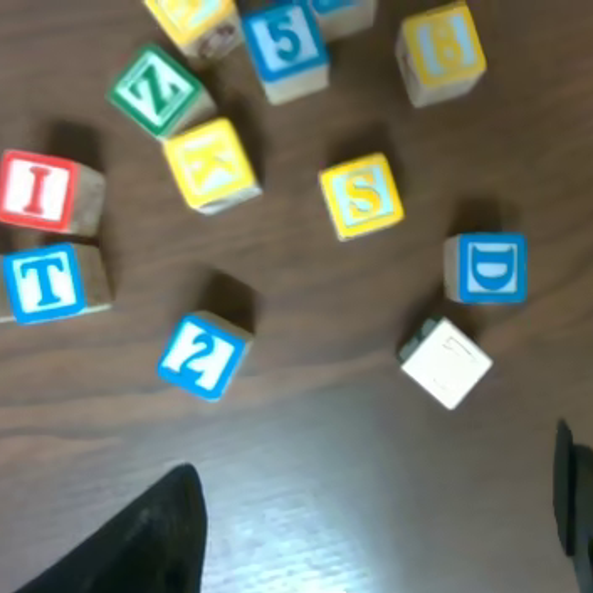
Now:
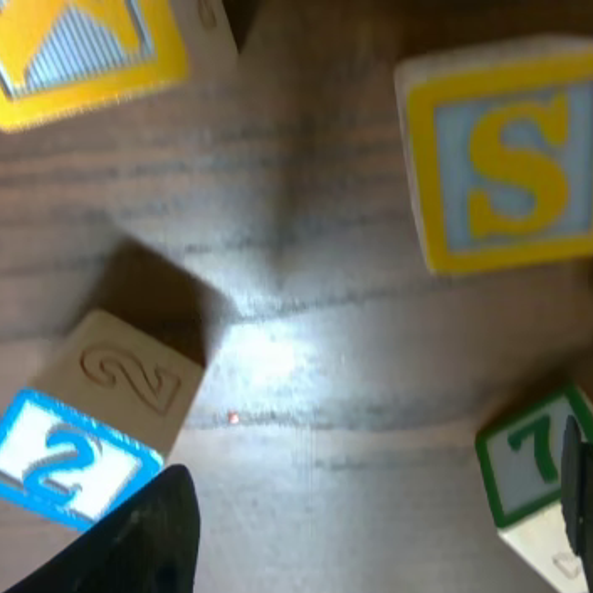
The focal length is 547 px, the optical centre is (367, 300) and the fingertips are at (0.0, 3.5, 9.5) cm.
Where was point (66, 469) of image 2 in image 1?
[200, 359]
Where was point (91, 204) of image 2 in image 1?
[202, 258]
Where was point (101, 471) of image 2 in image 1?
[215, 357]
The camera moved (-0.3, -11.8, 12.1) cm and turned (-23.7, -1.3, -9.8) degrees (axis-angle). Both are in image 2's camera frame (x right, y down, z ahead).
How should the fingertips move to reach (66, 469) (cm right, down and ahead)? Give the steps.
Match in image 1: (200, 359)
Lens distortion: small
Without the rotation = (200, 359) rotated by (23.7, 1.3, 9.8) degrees = (217, 98)
Shift in y = 98 − 469 = -371 px
Pixels from centre = 98 − 300 = -202 px
Depth = (focal length × move down − pixels from centre × move ahead) ÷ shift = (547 × (-11.8) − (-202) × 12.1) ÷ (-371) = (-6454.6 − (-2444.2)) ÷ (-371) = -4010.4 ÷ (-371) = 10.8 cm
Right of the camera = (x − centre x) × depth ÷ focal length = (66 − 367) × 10.8 ÷ 547 = -5.9 cm
Down from the camera = (y − centre y) × depth ÷ focal length = (469 − 300) × 10.8 ÷ 547 = 3.3 cm
Offset = (right, down, depth) − fingertips = (-5.9, 3.3, 10.8) − (0.0, 3.5, 9.5) = (-5.9, -0.2, 1.3) cm
Would the fingertips close on that exact spot? no
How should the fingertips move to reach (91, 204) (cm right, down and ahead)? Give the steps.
Match in image 1: (202, 258)
Lens distortion: small
Without the rotation = (202, 258) rotated by (23.7, 1.3, 9.8) degrees = (225, -22)
Shift in y = -22 − 204 = -226 px
Pixels from centre = -22 − 300 = -322 px
Depth = (focal length × move down − pixels from centre × move ahead) ÷ shift = (547 × (-11.8) − (-322) × 12.1) ÷ (-226) = (-6454.6 − (-3896.2)) ÷ (-226) = -2558.4 ÷ (-226) = 11.3 cm
Right of the camera = (x − centre x) × depth ÷ focal length = (91 − 367) × 11.3 ÷ 547 = -5.7 cm
Down from the camera = (y − centre y) × depth ÷ focal length = (204 − 300) × 11.3 ÷ 547 = -2.0 cm
Offset = (right, down, depth) − fingertips = (-5.7, -2.0, 11.3) − (0.0, 3.5, 9.5) = (-5.7, -5.5, 1.8) cm
Would the fingertips close on that exact spot? no
